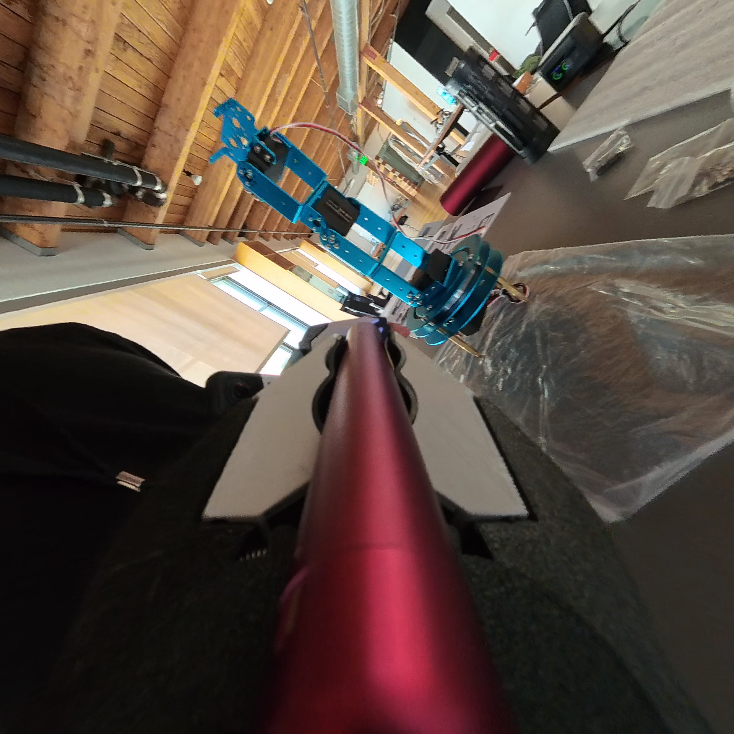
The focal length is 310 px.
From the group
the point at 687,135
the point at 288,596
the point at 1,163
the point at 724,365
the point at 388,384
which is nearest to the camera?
the point at 288,596

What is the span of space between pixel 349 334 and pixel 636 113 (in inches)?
15.98

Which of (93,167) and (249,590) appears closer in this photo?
(249,590)

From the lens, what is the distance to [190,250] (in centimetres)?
415.5

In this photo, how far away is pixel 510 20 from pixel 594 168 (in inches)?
287.43

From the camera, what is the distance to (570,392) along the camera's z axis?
0.688 feet

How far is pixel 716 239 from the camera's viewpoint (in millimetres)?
177

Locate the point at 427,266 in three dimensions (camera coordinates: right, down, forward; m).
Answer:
(0.062, -0.102, 0.315)

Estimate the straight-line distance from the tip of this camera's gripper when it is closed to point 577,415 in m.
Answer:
0.149

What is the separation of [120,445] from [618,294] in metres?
0.385

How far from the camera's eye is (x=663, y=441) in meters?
0.150

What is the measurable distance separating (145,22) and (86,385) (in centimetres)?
365.5

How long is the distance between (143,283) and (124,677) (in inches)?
139.97

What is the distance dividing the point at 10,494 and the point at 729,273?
1.383 feet

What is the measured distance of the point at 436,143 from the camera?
3504mm

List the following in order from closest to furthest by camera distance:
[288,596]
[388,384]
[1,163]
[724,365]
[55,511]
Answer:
[288,596] < [388,384] < [724,365] < [55,511] < [1,163]

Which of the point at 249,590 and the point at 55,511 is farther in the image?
the point at 55,511

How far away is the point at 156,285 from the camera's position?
3020mm

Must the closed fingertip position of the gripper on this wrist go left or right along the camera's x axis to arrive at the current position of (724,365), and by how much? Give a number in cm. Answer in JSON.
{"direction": "right", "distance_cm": 16.9}

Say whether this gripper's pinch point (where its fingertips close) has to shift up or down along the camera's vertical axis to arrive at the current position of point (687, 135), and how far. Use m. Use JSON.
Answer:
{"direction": "up", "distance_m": 0.165}

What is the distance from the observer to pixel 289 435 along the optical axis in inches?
3.19

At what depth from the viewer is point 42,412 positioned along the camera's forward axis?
0.222 meters

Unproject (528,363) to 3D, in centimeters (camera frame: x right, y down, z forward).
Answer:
(13.7, -0.3, 26.2)

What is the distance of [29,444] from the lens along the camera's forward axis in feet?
0.665

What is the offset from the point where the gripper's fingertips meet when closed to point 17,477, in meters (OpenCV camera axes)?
(-0.212, 0.083, 0.035)

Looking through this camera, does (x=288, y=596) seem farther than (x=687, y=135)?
No

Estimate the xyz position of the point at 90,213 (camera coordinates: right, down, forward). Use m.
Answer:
(-2.491, -1.388, 2.778)
